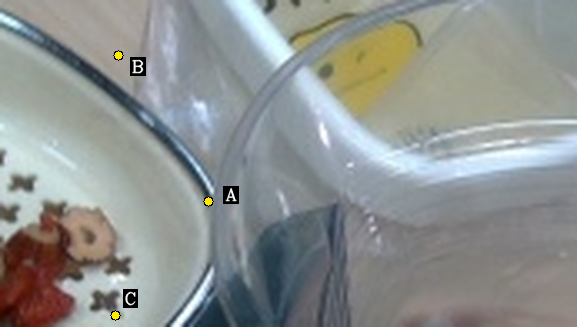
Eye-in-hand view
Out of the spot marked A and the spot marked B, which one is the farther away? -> the spot marked B
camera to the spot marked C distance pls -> 186 millimetres
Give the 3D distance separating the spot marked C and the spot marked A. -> 36 millimetres
